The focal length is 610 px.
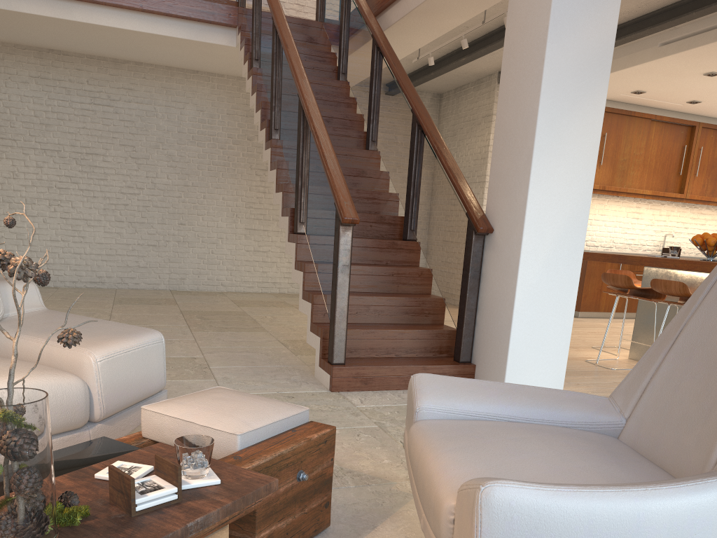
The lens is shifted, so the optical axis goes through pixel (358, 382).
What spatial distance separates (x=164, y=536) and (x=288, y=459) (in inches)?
24.5

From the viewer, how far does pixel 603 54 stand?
3.43 meters

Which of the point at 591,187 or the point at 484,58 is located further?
the point at 484,58

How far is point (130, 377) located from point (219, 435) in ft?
2.73

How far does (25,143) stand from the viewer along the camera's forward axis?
7.53m

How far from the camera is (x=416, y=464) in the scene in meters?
1.71

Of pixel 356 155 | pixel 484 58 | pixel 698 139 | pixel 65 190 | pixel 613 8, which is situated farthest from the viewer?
pixel 698 139

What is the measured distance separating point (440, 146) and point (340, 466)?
8.99 ft

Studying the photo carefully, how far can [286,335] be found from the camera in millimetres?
5581

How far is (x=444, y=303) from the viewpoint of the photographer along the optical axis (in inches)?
174

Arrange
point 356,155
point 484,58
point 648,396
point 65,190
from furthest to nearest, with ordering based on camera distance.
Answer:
point 65,190
point 484,58
point 356,155
point 648,396

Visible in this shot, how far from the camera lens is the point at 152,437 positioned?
1891mm

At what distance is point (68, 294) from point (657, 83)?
732 cm

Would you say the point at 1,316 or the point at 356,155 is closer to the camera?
the point at 1,316

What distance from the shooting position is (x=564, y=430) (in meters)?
1.87

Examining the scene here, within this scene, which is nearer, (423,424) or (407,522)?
(423,424)

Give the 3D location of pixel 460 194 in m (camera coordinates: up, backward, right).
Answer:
(1.23, -4.00, 0.67)

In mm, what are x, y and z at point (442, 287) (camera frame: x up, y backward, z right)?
(681, -4364, 598)

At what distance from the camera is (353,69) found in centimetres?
597

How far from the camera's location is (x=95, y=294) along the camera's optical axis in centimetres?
757

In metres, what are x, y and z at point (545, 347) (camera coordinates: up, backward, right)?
(0.22, -3.79, 1.16)

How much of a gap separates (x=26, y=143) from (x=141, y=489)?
25.9 ft

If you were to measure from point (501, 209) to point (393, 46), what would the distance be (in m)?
3.65
